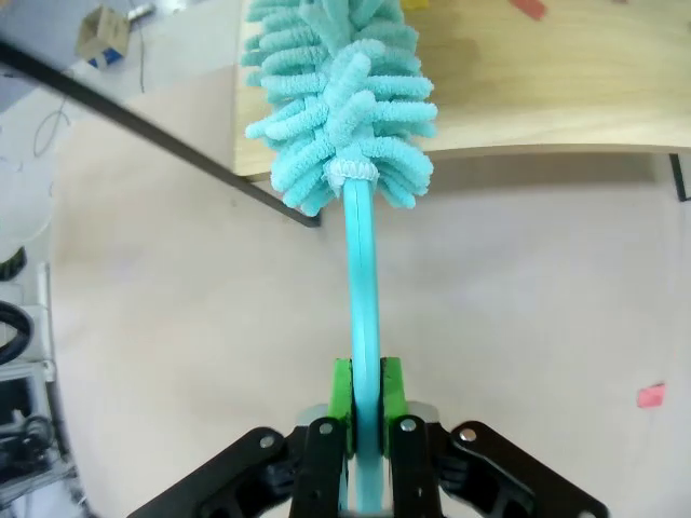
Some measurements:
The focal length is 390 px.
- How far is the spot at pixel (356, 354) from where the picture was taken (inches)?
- about 4.9 in
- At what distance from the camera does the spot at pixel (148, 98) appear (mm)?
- about 424 mm
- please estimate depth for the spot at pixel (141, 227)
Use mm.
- about 413 mm
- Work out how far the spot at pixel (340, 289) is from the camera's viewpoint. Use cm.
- about 36.2 cm
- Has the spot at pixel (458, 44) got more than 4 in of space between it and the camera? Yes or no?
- yes
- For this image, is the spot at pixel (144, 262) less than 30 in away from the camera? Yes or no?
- yes
